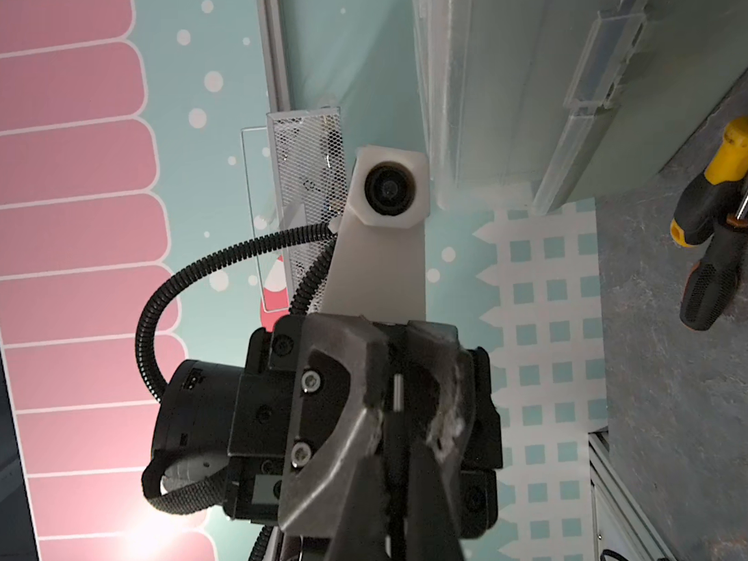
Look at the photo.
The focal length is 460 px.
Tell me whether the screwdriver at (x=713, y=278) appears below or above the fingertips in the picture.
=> The screwdriver at (x=713, y=278) appears above the fingertips in the picture.
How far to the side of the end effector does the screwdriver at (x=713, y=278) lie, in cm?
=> Estimate: 24.0 cm right.
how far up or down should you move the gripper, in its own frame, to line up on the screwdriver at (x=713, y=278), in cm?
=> You'd move 9.4 cm down.
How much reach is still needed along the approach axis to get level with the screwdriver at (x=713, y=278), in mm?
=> Approximately 234 mm.
